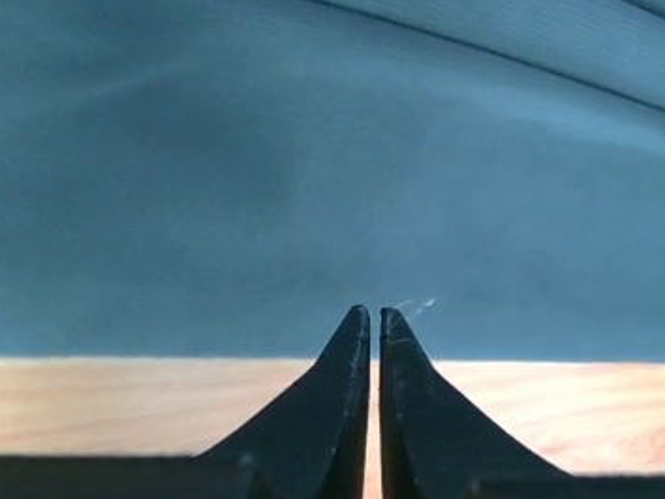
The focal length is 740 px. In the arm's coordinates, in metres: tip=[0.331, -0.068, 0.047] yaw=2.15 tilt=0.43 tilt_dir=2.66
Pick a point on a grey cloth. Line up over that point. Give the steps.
Grey cloth: pixel (160, 64)
Spot straight below the gripper: (314, 220)
Gap right in the image ≈ -0.029 m
Gap up in the image ≈ 0.047 m
Image right, in the arm's axes = (cos(yaw), sin(yaw)) = (cos(2.15), sin(2.15)) = (-0.547, 0.837)
Image up, in the arm's axes = (-sin(yaw), cos(yaw)) = (-0.837, -0.547)
Move = gap right × image right + gap up × image up = -0.029 × (-0.547, 0.837) + 0.047 × (-0.837, -0.547) = (-0.023, -0.050) m
Target = tip + move = (0.331, -0.068) + (-0.023, -0.050) = (0.308, -0.118) m
Distance to move = √((-0.023)² + (-0.050)²) = 0.055 m
Already lined up (within 0.02 m)? 0.055 ≥ 0.02, so no
